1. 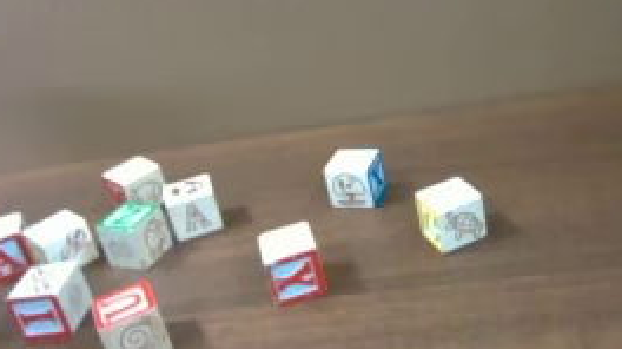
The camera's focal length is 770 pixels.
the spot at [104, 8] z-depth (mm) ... 630
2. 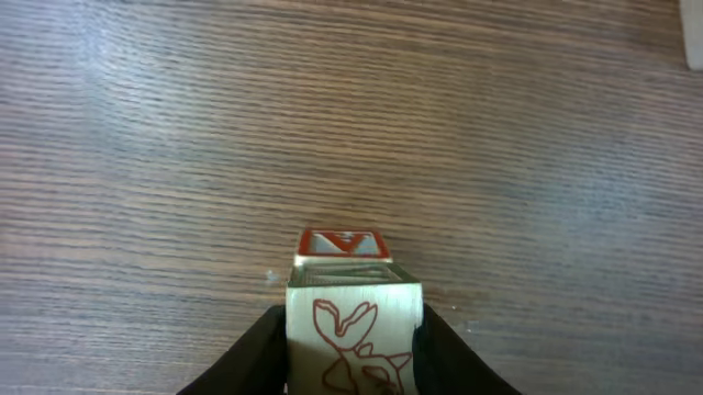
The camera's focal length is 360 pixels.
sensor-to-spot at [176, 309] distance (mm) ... 141
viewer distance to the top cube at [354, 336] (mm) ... 83
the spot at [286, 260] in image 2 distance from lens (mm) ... 140
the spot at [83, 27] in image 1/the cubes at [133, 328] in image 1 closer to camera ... cubes at [133, 328] in image 1
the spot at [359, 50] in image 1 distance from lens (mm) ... 620
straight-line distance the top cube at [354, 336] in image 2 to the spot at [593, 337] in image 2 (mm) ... 132
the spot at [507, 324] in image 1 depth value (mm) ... 383
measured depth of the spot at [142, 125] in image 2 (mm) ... 127
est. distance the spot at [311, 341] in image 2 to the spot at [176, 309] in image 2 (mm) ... 85
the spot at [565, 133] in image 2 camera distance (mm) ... 138
